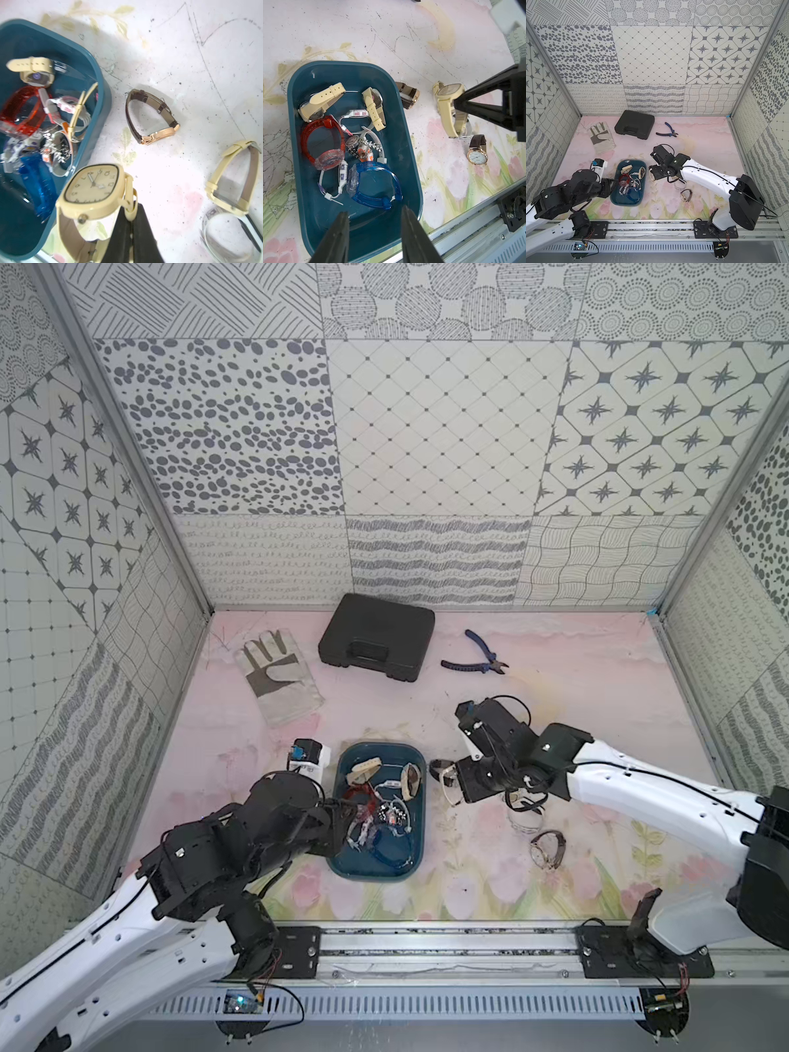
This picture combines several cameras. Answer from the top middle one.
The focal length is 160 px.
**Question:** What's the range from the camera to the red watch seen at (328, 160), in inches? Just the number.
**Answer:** 8.2

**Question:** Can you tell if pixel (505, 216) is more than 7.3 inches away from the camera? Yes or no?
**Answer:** yes

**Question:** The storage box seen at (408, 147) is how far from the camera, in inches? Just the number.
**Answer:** 10.2

